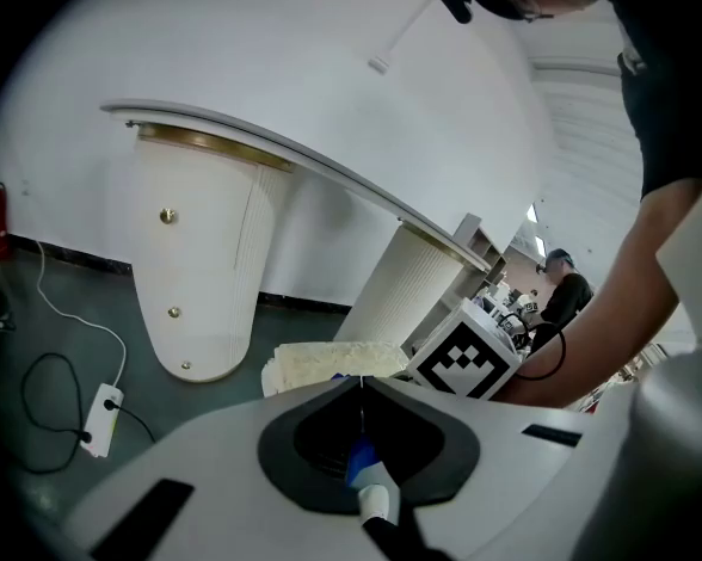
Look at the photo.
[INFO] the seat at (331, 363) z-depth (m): 0.341
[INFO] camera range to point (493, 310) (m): 2.884
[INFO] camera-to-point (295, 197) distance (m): 0.742
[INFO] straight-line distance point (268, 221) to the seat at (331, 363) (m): 0.348
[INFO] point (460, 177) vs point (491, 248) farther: point (491, 248)
